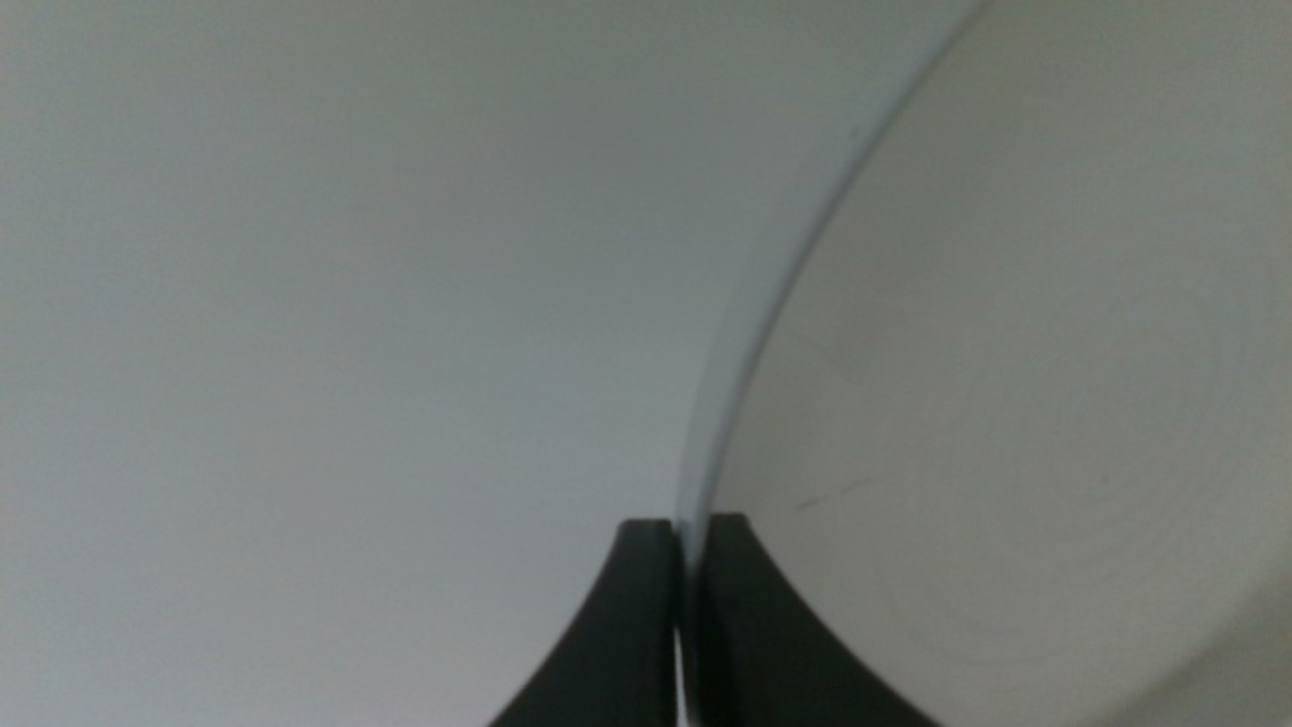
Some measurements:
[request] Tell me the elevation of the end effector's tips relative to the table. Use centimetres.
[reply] 12.5
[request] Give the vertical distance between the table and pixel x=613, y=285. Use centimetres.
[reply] 0.0
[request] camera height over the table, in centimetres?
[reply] 23.1
